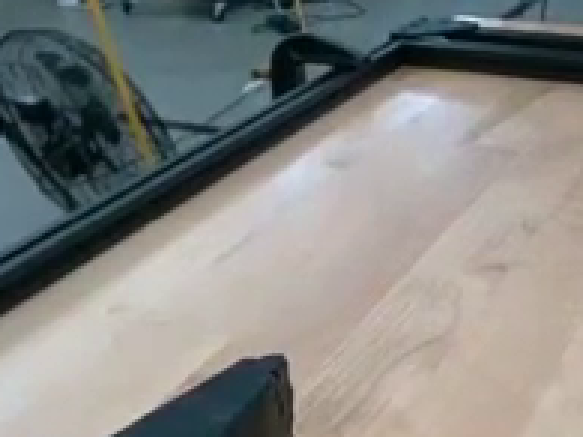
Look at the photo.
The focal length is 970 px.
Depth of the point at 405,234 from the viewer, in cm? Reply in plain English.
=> The camera is 52.8 cm from the point at 405,234.
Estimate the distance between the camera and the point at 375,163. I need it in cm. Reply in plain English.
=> I'd estimate 62.7 cm.
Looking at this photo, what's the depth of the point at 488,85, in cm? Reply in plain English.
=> 75.3 cm.
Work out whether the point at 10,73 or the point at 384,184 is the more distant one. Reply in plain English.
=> The point at 10,73 is further.
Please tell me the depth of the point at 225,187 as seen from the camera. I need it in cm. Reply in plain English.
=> Maybe 61.1 cm.
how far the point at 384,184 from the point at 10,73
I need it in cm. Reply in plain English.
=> Around 172.4 cm, point to point.
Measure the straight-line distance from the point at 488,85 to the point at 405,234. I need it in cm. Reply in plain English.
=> My estimate is 26.9 cm.
